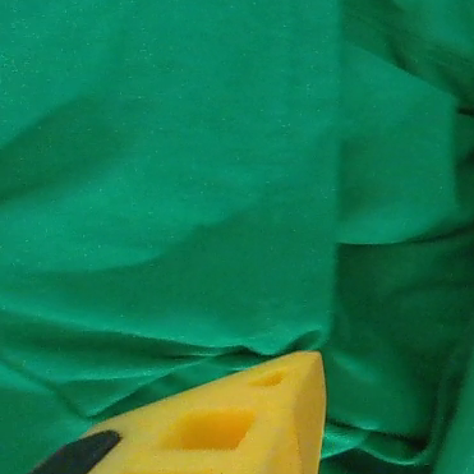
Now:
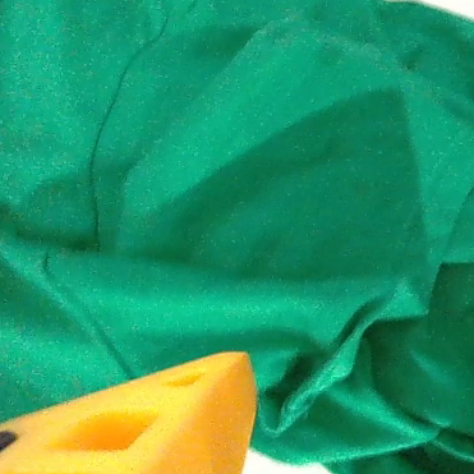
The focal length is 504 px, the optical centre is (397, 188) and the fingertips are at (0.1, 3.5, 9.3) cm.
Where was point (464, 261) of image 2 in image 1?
[389, 242]
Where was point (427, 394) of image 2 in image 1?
[351, 395]
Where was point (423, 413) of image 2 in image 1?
[348, 417]
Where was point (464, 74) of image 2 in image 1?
[382, 29]
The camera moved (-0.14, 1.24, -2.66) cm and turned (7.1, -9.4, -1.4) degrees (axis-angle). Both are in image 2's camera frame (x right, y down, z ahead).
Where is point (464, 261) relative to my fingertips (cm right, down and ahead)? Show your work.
Match in image 1: (389, 242)
Lens distortion: small
Without the rotation = (389, 242) rotated by (-7.1, 9.4, 1.4) degrees = (471, 308)
Shift in y = 308 − 261 = 47 px
Pixels from centre = 308 − 188 = 120 px
Depth = (focal length × move down − pixels from centre × move ahead) ÷ shift = (504 × 1.24 − 120 × (-2.66)) ÷ 47 = (624.96 − (-319.2)) ÷ 47 = 944.16 ÷ 47 = 20.1 cm
Right of the camera = (x − centre x) × depth ÷ focal length = (464 − 397) × 20.1 ÷ 504 = 2.7 cm
Down from the camera = (y − centre y) × depth ÷ focal length = (261 − 188) × 20.1 ÷ 504 = 2.9 cm
Offset = (right, down, depth) − fingertips = (2.7, 2.9, 20.1) − (0.1, 3.5, 9.3) = (2.6, -0.6, 10.8) cm
Between the fingers? no
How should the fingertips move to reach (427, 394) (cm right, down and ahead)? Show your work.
Match in image 1: (351, 395)
Lens distortion: small
Without the rotation = (351, 395) rotated by (-7.1, 9.4, 1.4) degrees = (428, 472)
Shift in y = 472 − 394 = 78 px
Pixels from centre = 472 − 188 = 284 px
Depth = (focal length × move down − pixels from centre × move ahead) ÷ shift = (504 × 1.24 − 284 × (-2.66)) ÷ 78 = (624.96 − (-755.44)) ÷ 78 = 1380.4 ÷ 78 = 17.7 cm
Right of the camera = (x − centre x) × depth ÷ focal length = (427 − 397) × 17.7 ÷ 504 = 1.1 cm
Down from the camera = (y − centre y) × depth ÷ focal length = (394 − 188) × 17.7 ÷ 504 = 7.2 cm
Offset = (right, down, depth) − fingertips = (1.1, 7.2, 17.7) − (0.1, 3.5, 9.3) = (1.0, 3.7, 8.4) cm
Between the fingers? no
